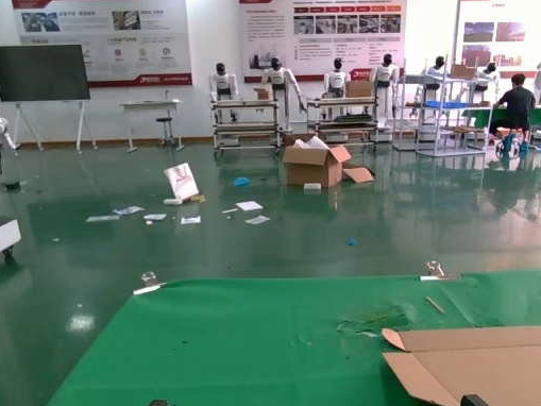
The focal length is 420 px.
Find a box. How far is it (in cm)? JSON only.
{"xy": [308, 165], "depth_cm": 417.0}
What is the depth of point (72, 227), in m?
3.172
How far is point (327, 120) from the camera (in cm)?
563.5
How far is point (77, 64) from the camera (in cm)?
554.7
